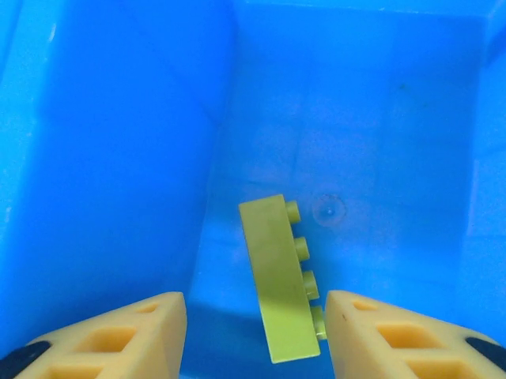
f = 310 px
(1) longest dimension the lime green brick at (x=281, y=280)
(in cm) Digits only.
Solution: 6.3
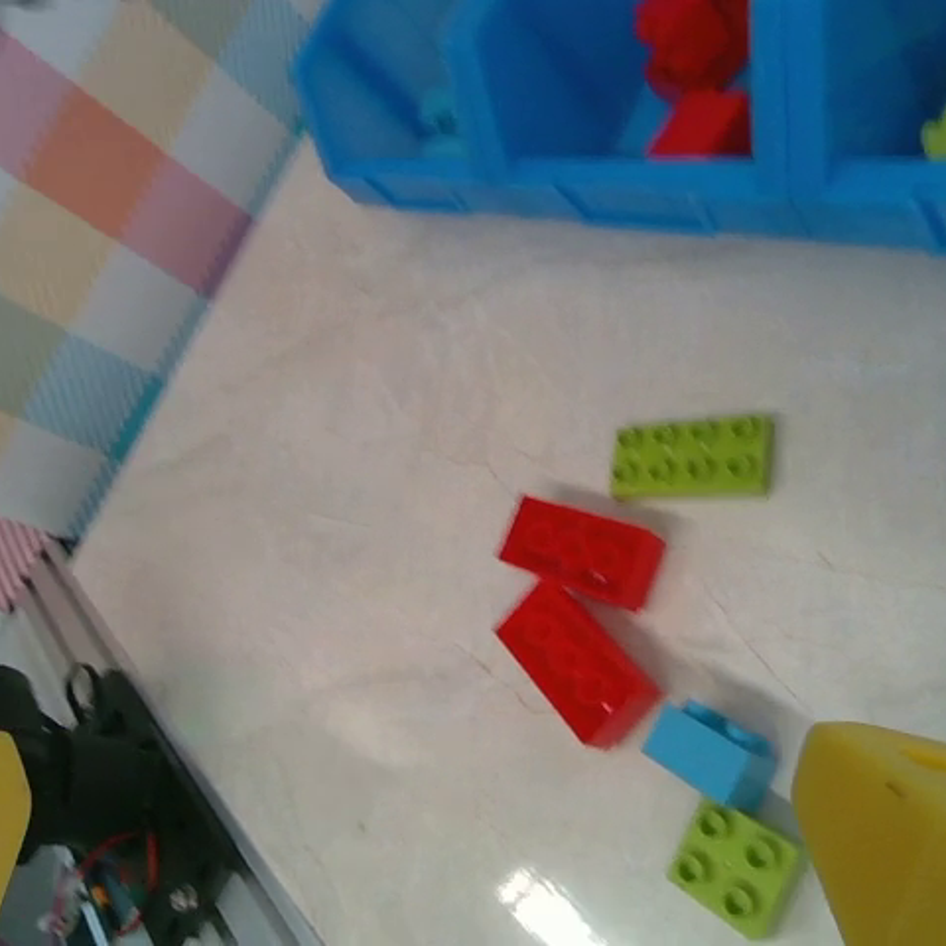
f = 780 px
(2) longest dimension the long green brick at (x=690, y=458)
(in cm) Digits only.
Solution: 6.4
